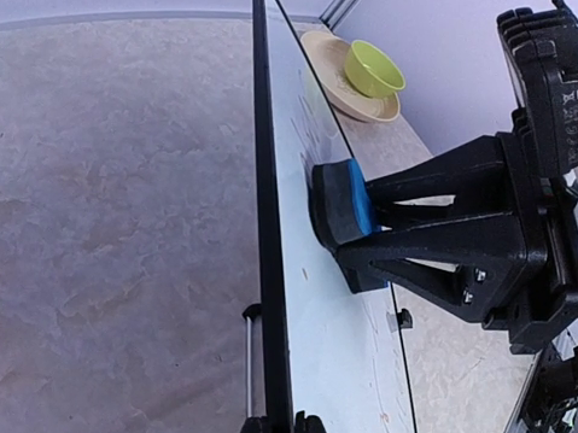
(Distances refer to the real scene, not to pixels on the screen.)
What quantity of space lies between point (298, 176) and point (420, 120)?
2.312ft

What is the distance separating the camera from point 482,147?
7.16 inches

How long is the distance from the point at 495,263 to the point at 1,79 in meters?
0.426

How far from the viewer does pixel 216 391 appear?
0.999ft

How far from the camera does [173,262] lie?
0.343 m

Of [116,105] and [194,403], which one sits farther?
[116,105]

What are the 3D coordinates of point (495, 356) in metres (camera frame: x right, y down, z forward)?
(0.291, 0.195, 0.530)

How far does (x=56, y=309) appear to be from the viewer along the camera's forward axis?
26.7 cm

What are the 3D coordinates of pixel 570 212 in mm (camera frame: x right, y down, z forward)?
(115, -2, 148)

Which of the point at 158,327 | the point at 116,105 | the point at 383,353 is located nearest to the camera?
the point at 383,353

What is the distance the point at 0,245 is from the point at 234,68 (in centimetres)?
37.5

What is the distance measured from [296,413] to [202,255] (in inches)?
10.89

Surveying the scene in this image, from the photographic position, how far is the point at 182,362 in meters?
0.302

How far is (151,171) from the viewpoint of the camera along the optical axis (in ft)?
1.242

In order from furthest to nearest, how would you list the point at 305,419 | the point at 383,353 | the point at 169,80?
the point at 169,80
the point at 383,353
the point at 305,419

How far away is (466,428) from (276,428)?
1.447 feet

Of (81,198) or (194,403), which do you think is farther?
(81,198)

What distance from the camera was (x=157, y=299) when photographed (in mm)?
318

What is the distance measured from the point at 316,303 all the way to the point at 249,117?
0.385m

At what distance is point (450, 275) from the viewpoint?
19.2 cm

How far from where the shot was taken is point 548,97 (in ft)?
0.351

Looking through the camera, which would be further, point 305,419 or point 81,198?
point 81,198

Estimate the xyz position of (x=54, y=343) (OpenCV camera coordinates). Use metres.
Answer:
(-0.161, 0.087, 0.255)
